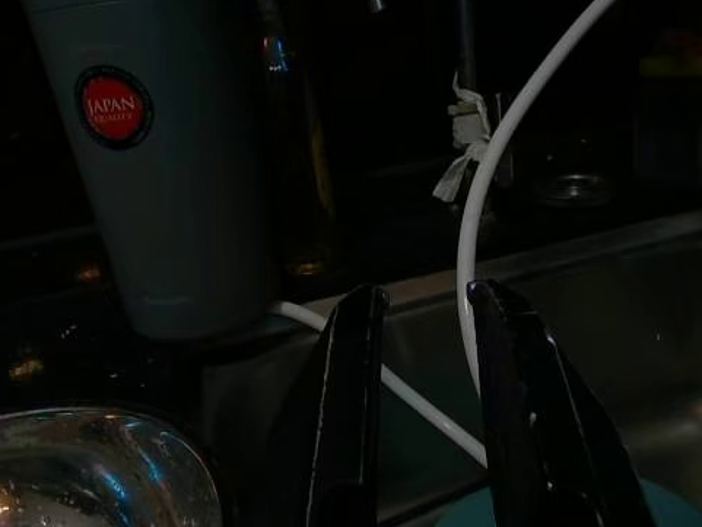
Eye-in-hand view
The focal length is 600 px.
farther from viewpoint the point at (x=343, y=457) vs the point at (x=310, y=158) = point at (x=310, y=158)
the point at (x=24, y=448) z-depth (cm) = 23.3
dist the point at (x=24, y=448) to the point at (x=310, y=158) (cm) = 27.5
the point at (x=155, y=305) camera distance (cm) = 39.4
